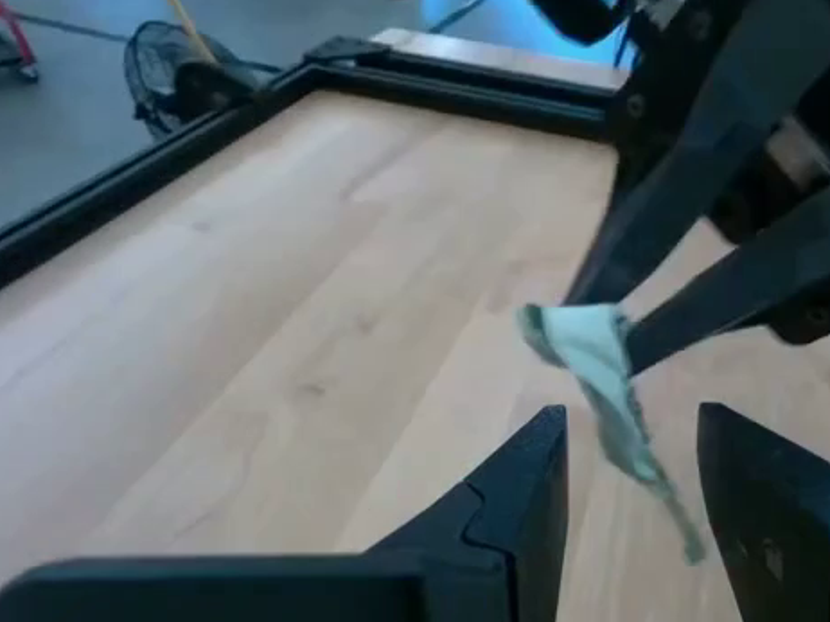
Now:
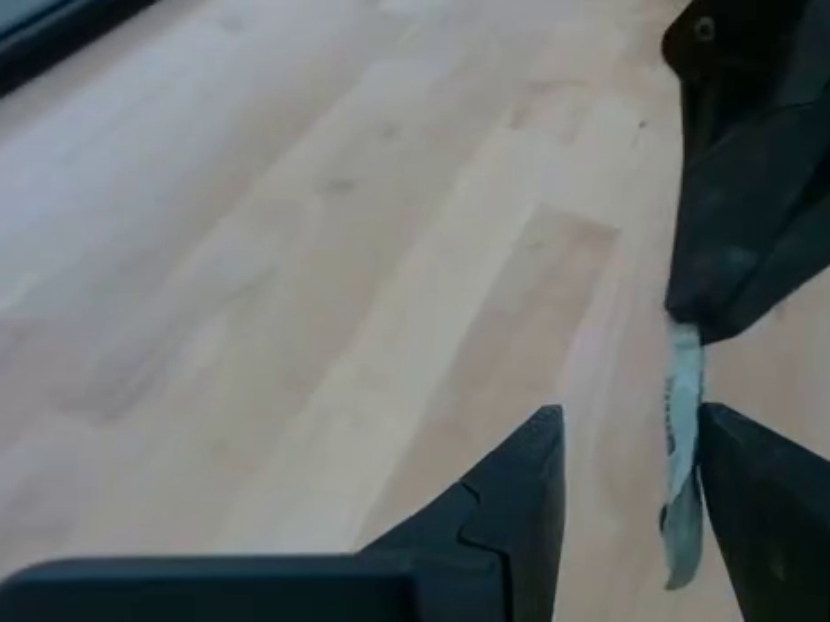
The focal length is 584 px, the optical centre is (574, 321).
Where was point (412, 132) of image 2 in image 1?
[389, 324]
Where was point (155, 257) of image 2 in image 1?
[98, 495]
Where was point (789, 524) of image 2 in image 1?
on the gripper
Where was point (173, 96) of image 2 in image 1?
[139, 304]
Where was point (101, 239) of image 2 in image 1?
[37, 478]
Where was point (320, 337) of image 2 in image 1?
hidden
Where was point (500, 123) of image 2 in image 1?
[480, 307]
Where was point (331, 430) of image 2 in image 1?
out of view
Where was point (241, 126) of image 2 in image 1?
[209, 332]
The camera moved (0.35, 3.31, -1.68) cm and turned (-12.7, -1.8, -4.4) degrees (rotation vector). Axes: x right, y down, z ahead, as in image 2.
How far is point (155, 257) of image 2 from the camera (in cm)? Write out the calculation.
Same point in image 1: (98, 495)
Lens distortion: small
Corrected for the turn = (98, 495) rotated by (12.7, 1.8, 4.4) degrees = (136, 325)
Parallax in y = 325 - 257 = 68 px
Pixels from centre = 325 - 321 = 4 px
Depth = (focal length × move down - pixels from centre × move ahead) / parallax = (584 × 3.31 - 4 × (-1.68)) / 68 = (1933.04 - (-6.72)) / 68 = 1939.76 / 68 = 28.5 cm
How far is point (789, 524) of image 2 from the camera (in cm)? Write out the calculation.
Same point in image 1: it moves with the camera, so can't triangulate
Depth ≈ 7.1 cm
